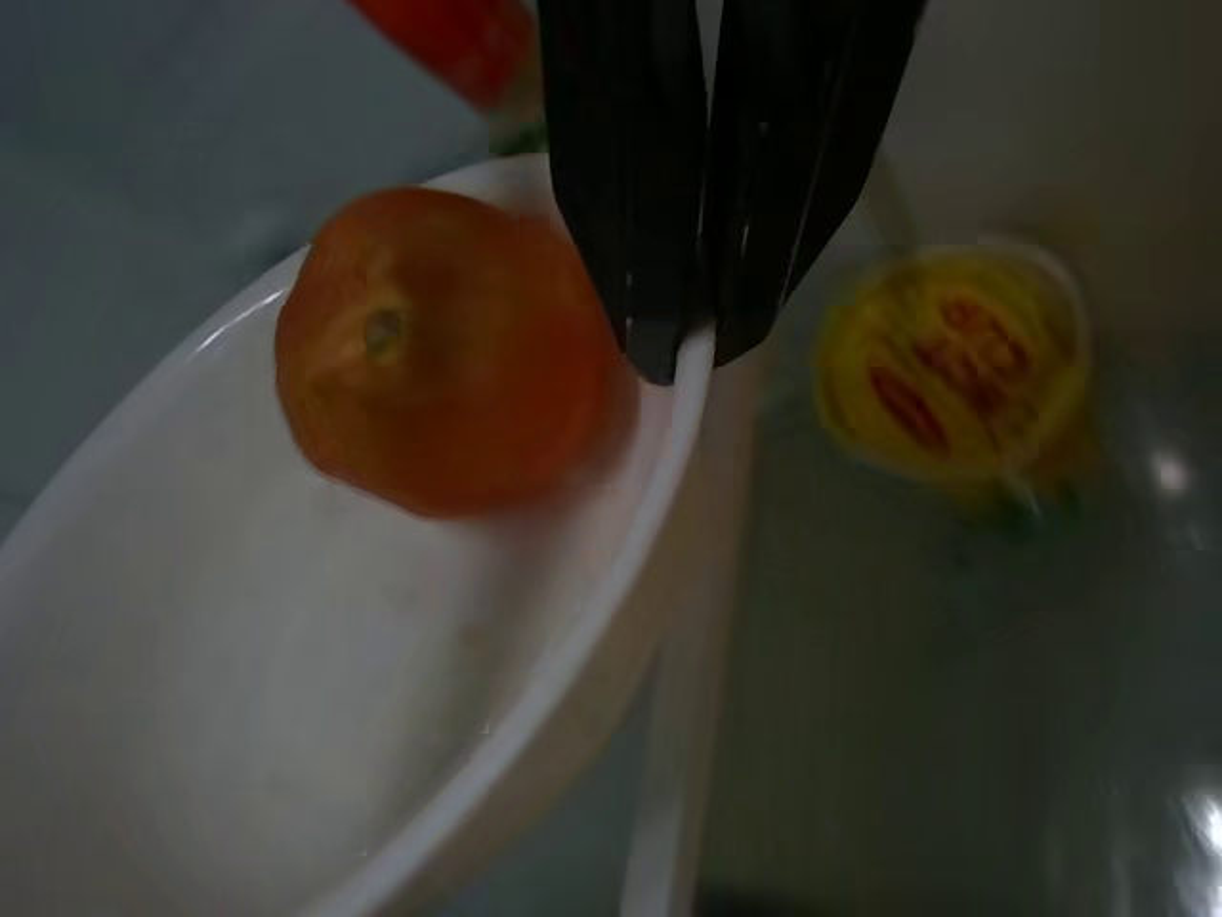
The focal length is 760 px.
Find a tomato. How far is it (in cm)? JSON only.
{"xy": [443, 352], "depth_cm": 11.8}
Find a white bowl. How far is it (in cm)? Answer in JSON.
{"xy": [287, 767], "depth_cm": 15.1}
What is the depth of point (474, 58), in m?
0.180
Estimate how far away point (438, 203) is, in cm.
12.6
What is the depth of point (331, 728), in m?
0.154
